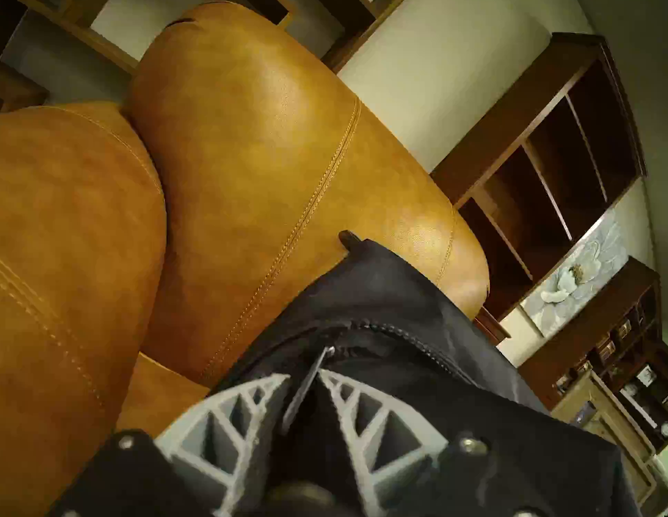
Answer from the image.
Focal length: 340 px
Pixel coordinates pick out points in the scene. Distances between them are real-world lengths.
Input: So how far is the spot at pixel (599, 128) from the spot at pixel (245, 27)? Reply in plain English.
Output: distance from the spot at pixel (599, 128) to the spot at pixel (245, 27) is roughly 218.3 centimetres
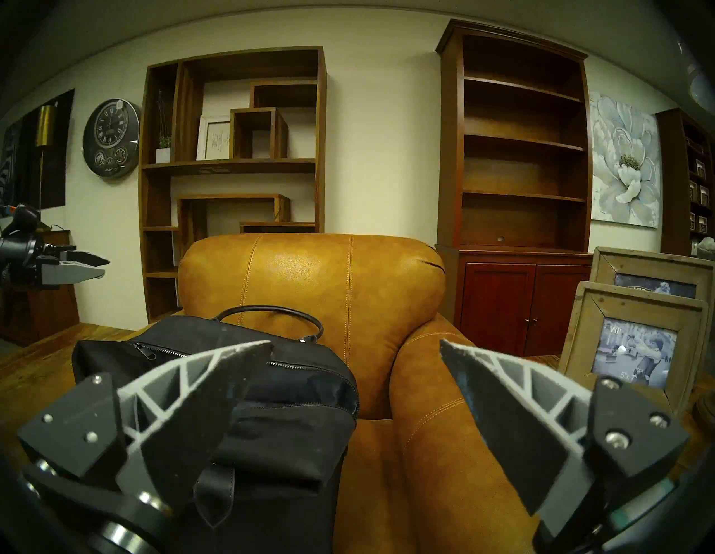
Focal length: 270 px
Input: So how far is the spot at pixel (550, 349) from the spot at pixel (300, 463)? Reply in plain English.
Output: distance from the spot at pixel (550, 349) to the spot at pixel (300, 463) is roughly 178.6 centimetres
